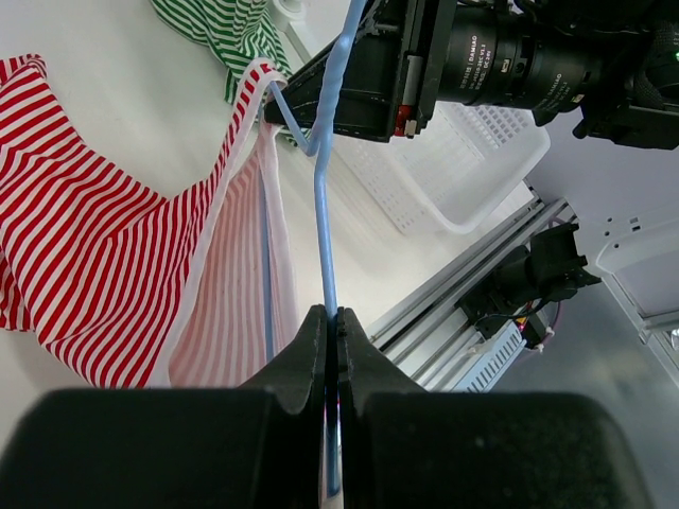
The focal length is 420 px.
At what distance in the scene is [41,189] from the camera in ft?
1.201

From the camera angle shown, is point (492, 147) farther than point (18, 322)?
Yes

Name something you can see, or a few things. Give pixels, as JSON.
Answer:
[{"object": "light blue wire hanger", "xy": [324, 212]}]

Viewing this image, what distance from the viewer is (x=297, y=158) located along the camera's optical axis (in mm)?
549

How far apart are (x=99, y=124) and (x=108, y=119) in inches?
0.50

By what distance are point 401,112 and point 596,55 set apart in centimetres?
12.0

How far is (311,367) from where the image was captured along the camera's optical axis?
3.40 inches

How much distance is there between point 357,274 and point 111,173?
293 mm

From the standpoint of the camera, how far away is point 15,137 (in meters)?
0.364

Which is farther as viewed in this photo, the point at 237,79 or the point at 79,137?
the point at 237,79

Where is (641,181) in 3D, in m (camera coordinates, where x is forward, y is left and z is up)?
(0.727, -0.534, 0.136)

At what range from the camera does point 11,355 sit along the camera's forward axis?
336 mm

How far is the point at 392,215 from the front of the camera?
22.45 inches

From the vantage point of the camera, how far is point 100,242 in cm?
38.0

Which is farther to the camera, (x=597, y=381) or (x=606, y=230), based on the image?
(x=597, y=381)

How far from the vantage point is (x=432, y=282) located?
0.586 meters

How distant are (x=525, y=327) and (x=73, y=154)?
0.623 meters

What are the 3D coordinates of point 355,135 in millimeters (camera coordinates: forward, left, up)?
(267, -10, 80)
